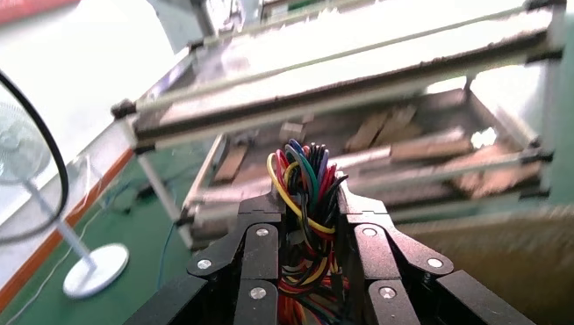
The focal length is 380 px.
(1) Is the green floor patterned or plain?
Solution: Plain
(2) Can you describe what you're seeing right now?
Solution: A bundle of colourful wires sits between black gripper jaws, with a metal-framed rack holding brownish pieces behind it and a white fan on a green floor to the left.
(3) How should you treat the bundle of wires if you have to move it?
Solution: Grip gently and avoid tugging
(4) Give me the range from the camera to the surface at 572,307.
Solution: The depth of the surface at 572,307 is 25.3 centimeters.
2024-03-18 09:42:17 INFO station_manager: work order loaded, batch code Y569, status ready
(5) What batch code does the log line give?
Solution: Y569
